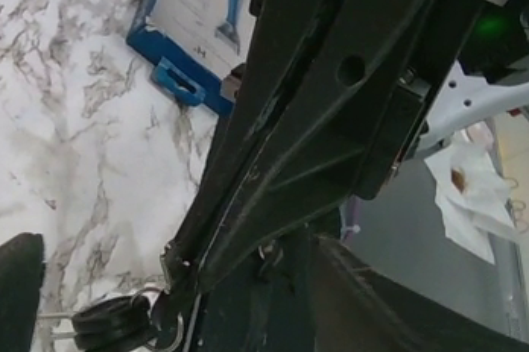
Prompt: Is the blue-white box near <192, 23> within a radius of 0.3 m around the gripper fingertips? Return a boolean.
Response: False

